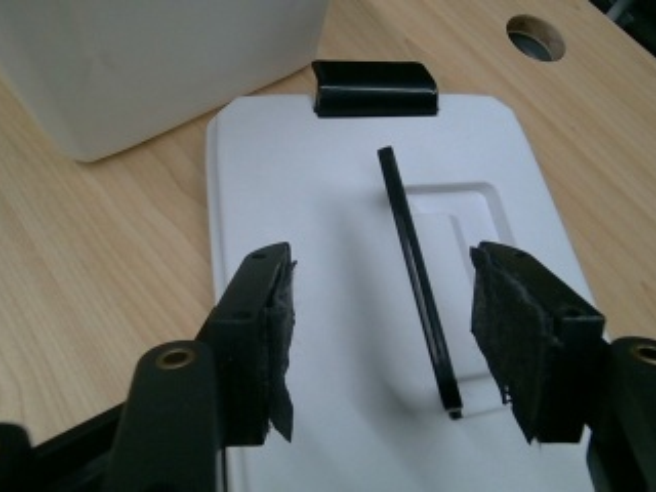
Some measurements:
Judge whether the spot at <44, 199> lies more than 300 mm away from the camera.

nope

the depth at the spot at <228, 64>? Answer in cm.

about 22.5 cm

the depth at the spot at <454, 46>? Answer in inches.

about 12.2 in

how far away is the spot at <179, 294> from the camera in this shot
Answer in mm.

about 207 mm

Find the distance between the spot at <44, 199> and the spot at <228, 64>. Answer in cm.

about 11.0 cm

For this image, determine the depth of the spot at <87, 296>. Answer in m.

about 0.200 m

